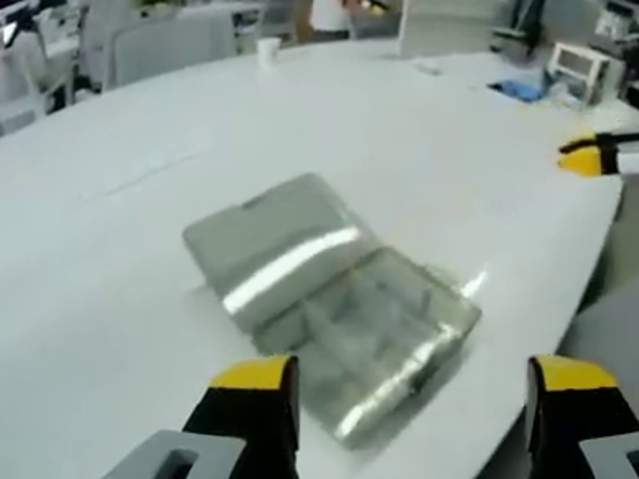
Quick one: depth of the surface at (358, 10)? About 1.27 m
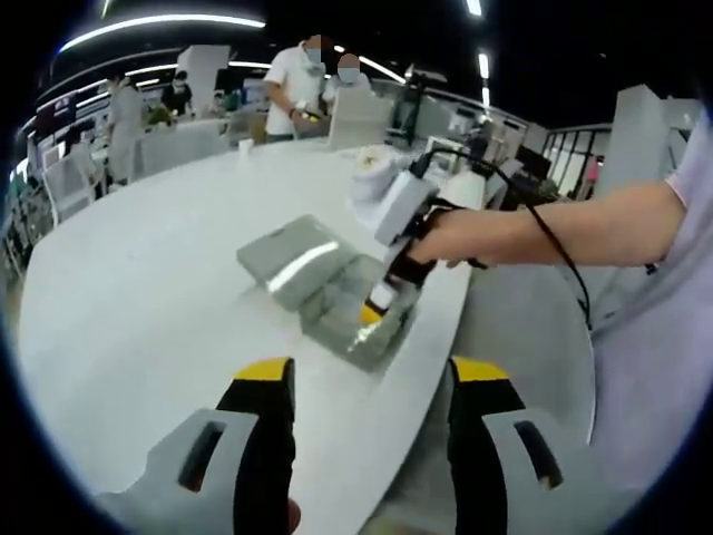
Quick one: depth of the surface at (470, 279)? About 0.48 m
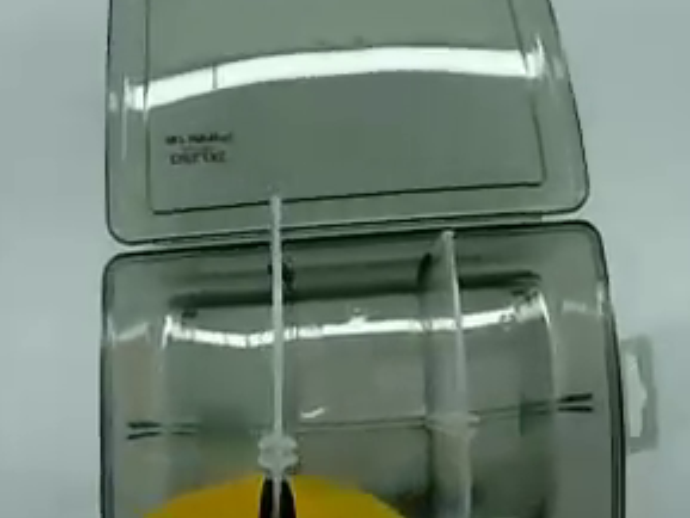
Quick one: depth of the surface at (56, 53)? About 0.24 m
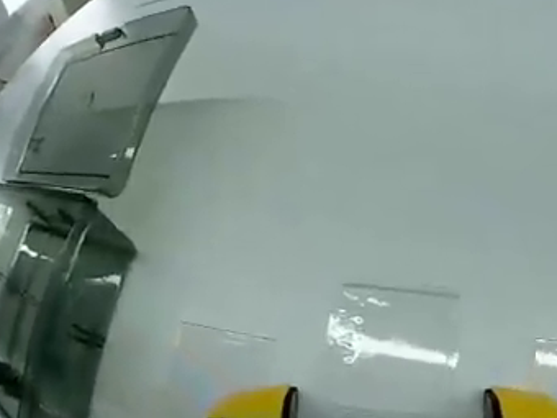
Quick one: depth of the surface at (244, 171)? About 0.19 m
